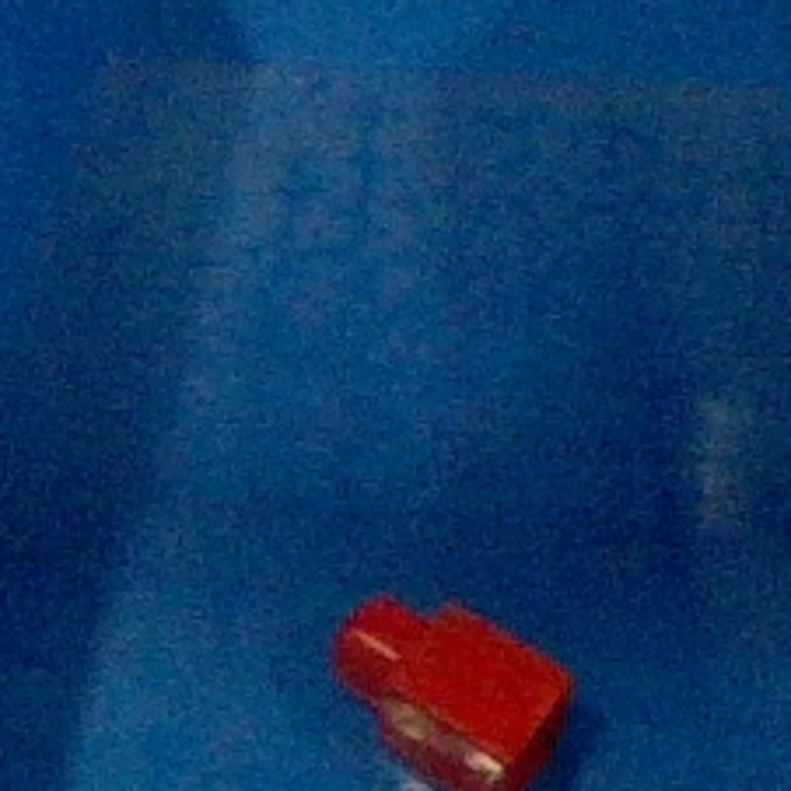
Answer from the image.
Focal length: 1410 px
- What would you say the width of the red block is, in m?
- Roughly 0.061 meters.
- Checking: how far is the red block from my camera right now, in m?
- Roughly 0.346 meters.
